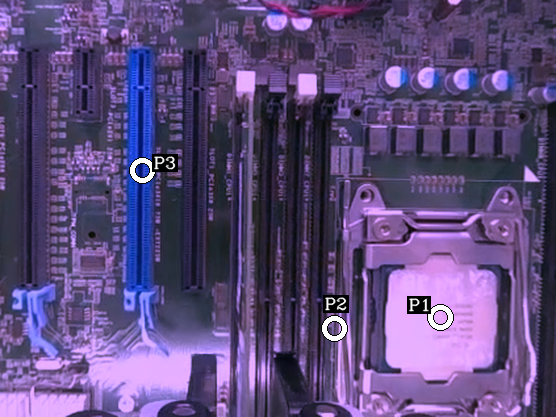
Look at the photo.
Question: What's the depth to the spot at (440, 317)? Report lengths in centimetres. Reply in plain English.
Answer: The spot at (440, 317) sits 20.9 cm from the camera.

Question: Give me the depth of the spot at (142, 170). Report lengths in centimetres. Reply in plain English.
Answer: The scene depth at the spot at (142, 170) is 19.1 cm.

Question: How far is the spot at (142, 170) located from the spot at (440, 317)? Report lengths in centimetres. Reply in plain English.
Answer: The vector from the spot at (142, 170) to the spot at (440, 317) has a length of 12.8 cm.

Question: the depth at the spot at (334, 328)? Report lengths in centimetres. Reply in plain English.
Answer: Relative to the camera, the spot at (334, 328) sits at a depth of 20.9 cm.

